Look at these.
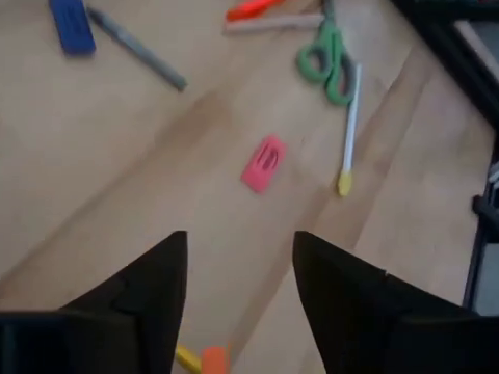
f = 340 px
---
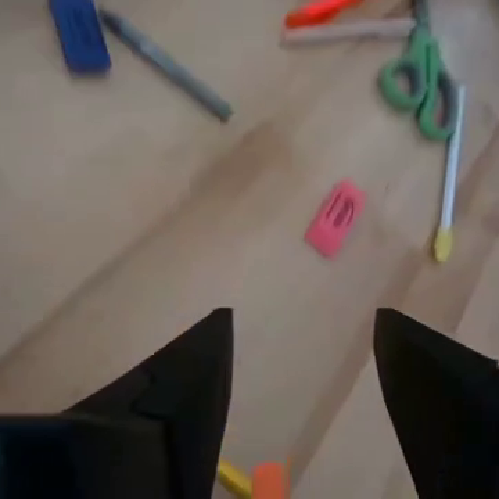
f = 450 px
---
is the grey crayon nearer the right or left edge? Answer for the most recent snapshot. left
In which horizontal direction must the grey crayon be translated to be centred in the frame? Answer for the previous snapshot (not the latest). right
